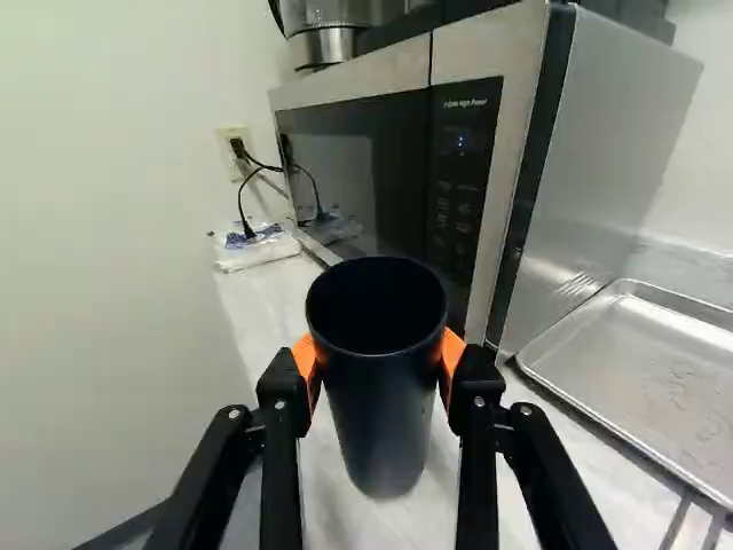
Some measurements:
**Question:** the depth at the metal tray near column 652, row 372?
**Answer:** 0.307 meters

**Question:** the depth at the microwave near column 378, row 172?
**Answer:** 0.303 meters

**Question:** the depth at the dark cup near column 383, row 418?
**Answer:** 0.131 meters

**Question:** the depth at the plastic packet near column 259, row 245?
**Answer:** 0.604 meters

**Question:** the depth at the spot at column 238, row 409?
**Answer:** 0.121 meters

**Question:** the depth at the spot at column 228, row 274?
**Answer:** 0.569 meters

